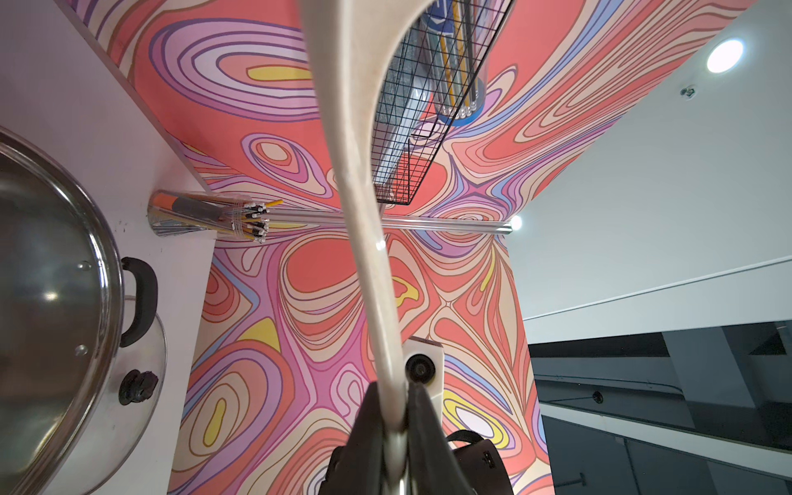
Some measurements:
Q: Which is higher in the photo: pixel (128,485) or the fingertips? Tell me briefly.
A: The fingertips are higher in the photo.
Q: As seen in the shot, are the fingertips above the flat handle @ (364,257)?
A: No.
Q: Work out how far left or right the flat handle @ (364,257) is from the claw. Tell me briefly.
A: Looks like 0.9 cm to the left.
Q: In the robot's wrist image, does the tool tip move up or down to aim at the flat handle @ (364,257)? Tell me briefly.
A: Up, as the camera sees it.
